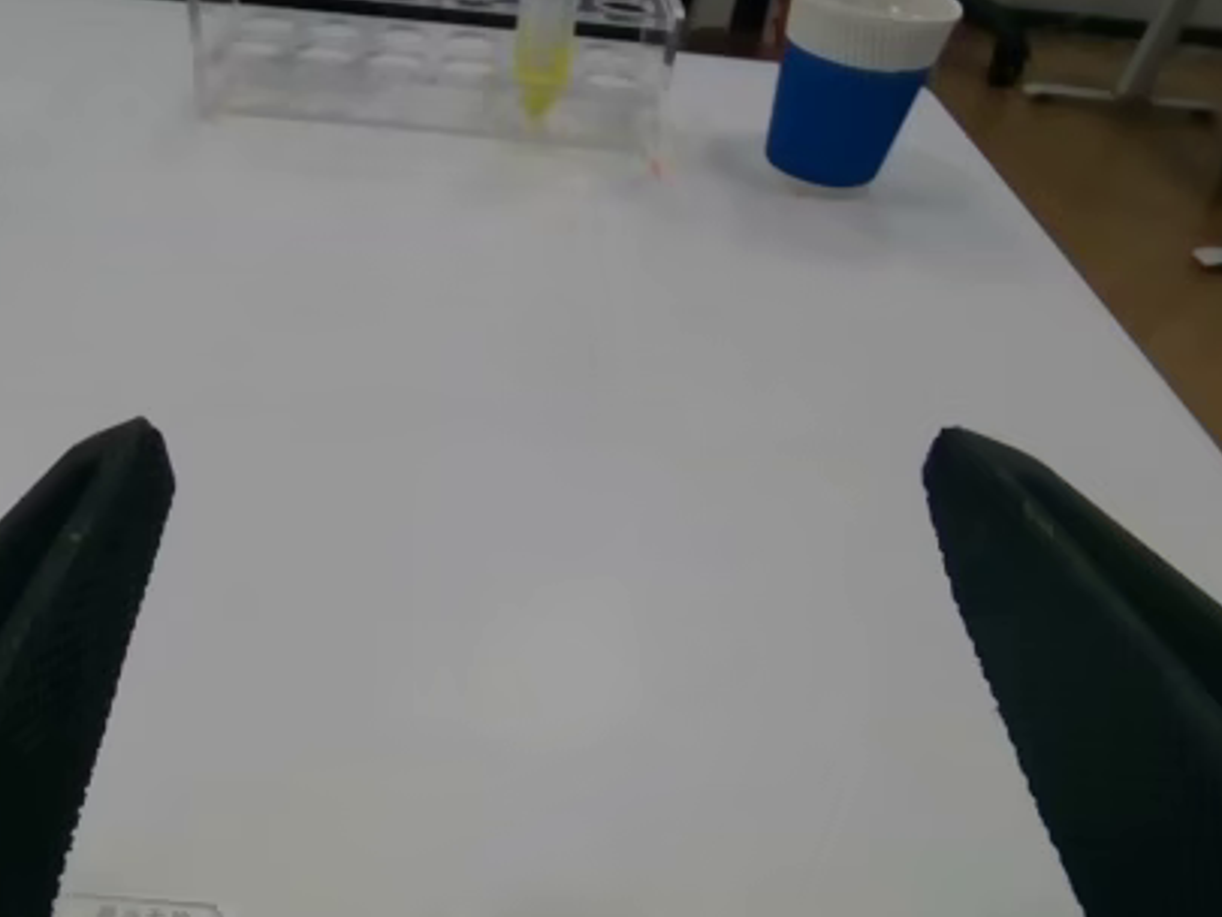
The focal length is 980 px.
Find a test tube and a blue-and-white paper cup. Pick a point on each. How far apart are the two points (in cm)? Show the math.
Test tube: pixel (538, 7), depth ~ 48.0 cm
Blue-and-white paper cup: pixel (861, 37), depth ~ 43.8 cm
Difference across the image ~ 14.7 cm
Depth difference = 48.0 - 43.8 = 4.2 cm
Distance = sqrt(difference across the image**2 + depth difference**2) = sqrt(14.7**2 + 4.2**2) = 15.3 cm
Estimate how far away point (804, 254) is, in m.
0.453
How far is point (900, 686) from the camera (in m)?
0.276
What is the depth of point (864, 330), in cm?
41.0
